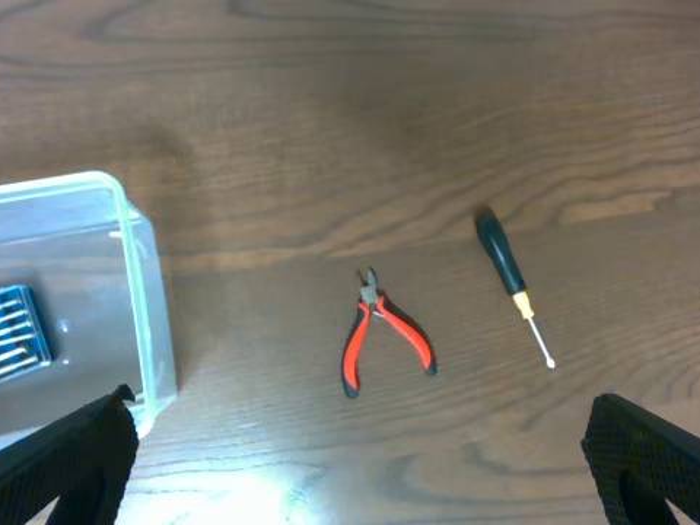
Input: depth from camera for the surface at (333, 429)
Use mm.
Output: Roughly 411 millimetres.
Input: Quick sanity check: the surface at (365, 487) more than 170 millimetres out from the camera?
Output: Yes.
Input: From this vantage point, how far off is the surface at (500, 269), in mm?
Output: Roughly 428 millimetres.
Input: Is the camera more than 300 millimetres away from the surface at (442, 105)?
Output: Yes.
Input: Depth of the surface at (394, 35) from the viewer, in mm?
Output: Roughly 467 millimetres.
